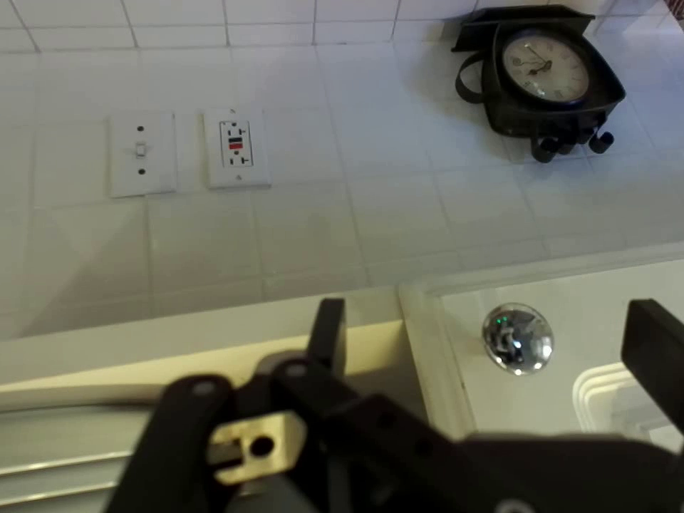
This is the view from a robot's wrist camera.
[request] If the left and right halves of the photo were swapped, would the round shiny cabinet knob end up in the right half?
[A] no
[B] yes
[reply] A
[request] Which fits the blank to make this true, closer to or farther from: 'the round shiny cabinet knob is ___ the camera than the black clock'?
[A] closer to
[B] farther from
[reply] A
